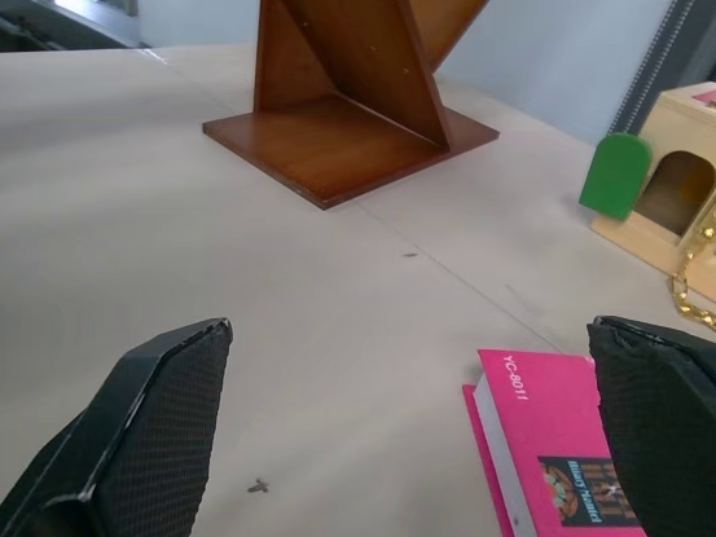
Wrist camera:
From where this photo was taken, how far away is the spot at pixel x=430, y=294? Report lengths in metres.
0.34 meters
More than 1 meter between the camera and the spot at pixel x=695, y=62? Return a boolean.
False
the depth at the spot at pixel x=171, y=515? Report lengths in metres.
0.07 meters
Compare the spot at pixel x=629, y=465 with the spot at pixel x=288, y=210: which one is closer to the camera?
The spot at pixel x=629, y=465
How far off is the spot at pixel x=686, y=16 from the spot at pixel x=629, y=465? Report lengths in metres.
0.76 meters
